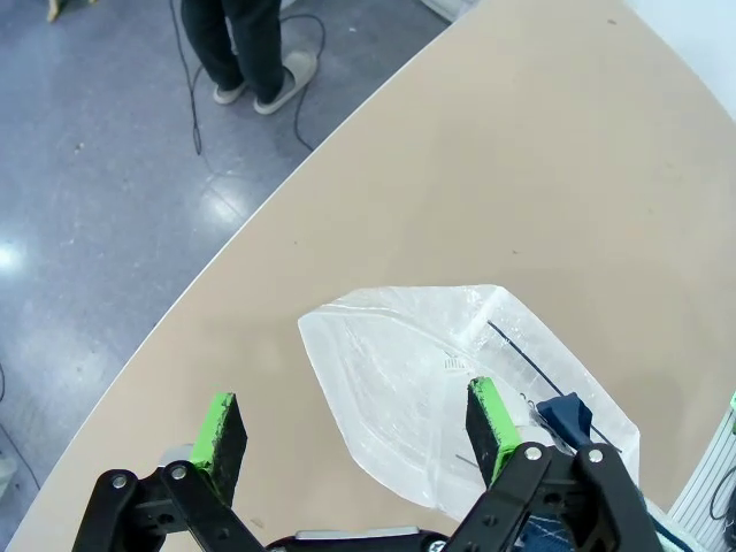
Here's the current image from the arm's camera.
Measured from the camera, the point at (182, 171) is 1.284 m away.
Of the bag at pixel (438, 391) and the point at (536, 480), the one farther from the camera is the bag at pixel (438, 391).
Measured from the camera, the point at (225, 350) is 0.340 m away.
From the lens, the point at (384, 235) is about 0.361 m away.
